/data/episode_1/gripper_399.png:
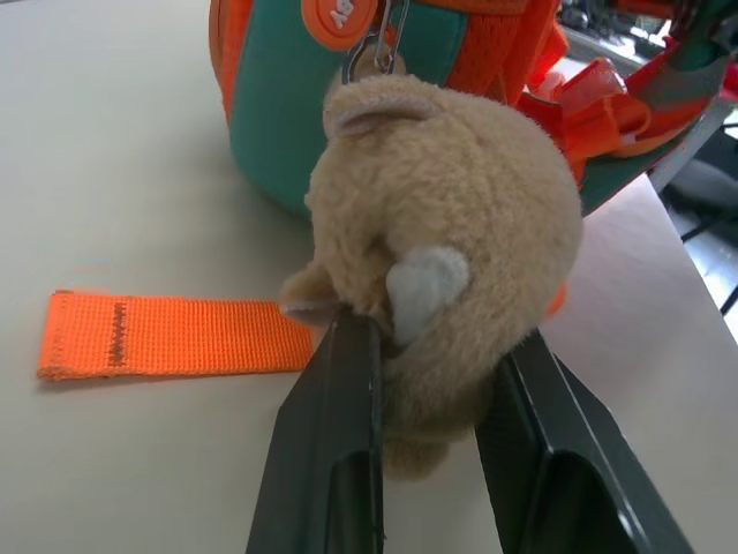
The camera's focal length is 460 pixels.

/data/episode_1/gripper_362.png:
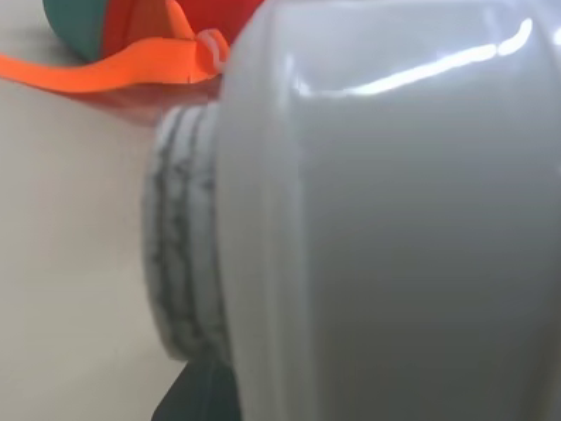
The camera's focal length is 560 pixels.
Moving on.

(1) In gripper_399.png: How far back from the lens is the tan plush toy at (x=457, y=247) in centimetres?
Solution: about 6.9 cm
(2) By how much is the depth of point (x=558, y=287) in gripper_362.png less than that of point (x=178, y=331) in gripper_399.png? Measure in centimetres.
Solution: 9.1 cm
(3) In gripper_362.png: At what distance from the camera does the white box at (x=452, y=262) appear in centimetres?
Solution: about 4.6 cm
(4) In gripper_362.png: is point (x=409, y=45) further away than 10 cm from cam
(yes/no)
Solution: no
